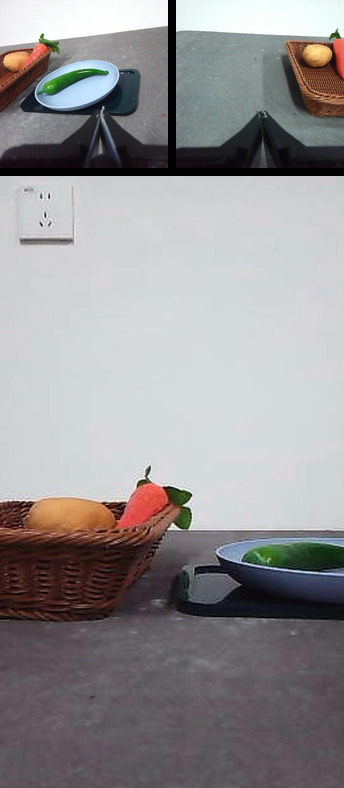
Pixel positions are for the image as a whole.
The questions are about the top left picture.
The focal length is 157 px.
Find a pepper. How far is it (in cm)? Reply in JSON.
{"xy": [71, 80], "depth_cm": 39.3}
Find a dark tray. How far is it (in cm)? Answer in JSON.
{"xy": [125, 94], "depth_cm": 33.7}
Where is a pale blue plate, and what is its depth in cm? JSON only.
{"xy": [90, 101], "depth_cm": 29.6}
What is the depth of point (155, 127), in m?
0.258
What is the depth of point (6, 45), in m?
0.871
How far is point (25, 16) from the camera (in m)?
0.754
